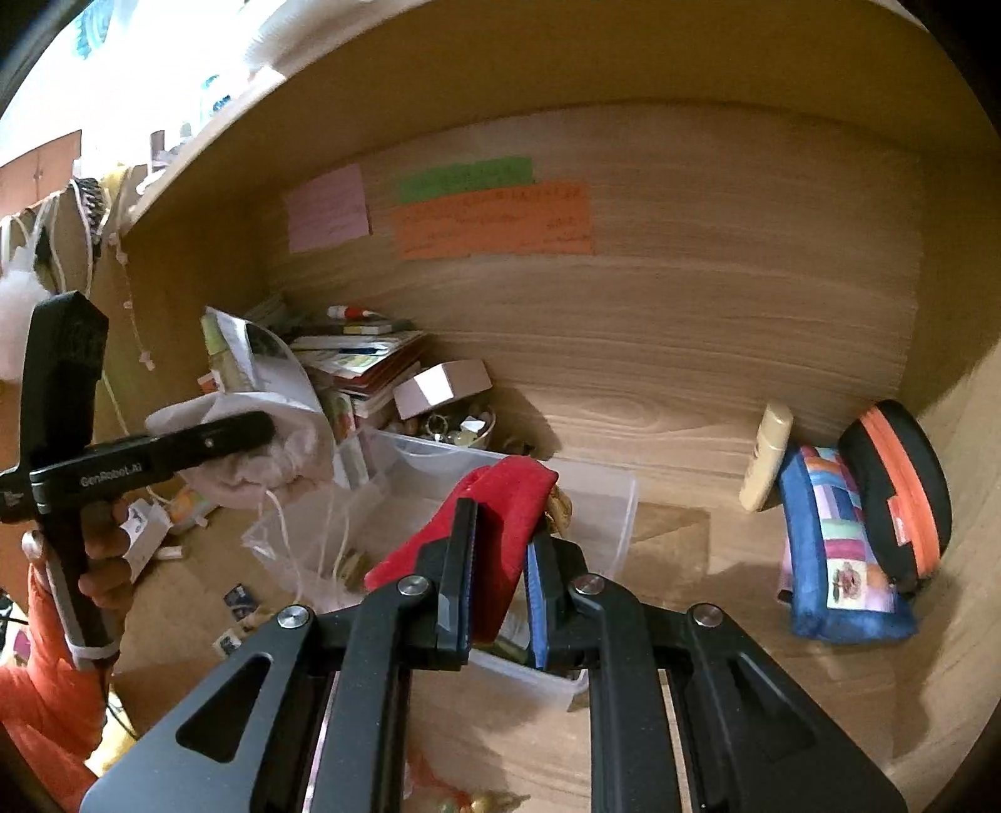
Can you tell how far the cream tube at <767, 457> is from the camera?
Estimated at 26.0 cm.
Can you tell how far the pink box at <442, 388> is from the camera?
Estimated at 34.6 cm.
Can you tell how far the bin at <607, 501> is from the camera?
Estimated at 27.7 cm.
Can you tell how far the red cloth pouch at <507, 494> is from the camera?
Estimated at 11.2 cm.
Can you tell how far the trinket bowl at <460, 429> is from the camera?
Estimated at 37.2 cm.
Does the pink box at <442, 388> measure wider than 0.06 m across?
No
